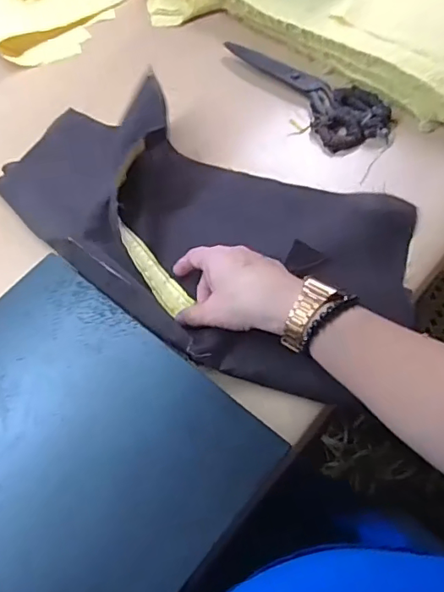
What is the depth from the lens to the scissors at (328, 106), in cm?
60.9
